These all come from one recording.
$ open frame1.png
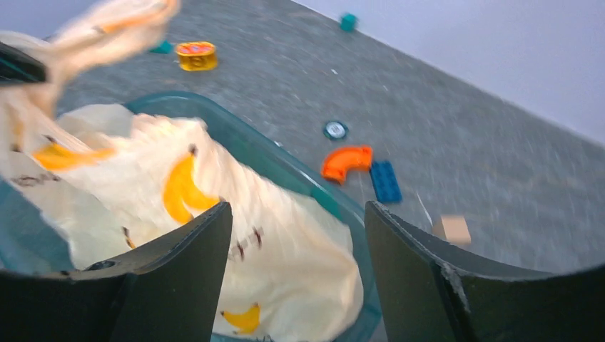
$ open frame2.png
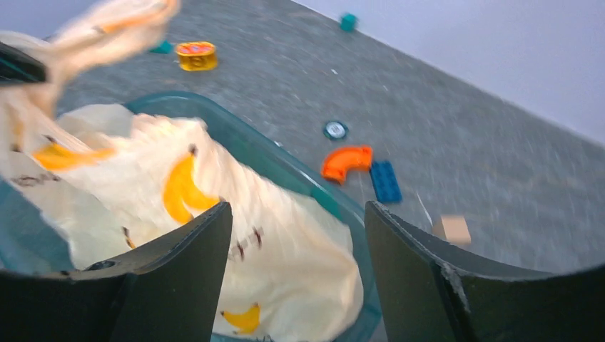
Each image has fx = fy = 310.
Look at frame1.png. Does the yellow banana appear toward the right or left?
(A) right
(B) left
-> B
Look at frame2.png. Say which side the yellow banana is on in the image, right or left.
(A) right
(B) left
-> B
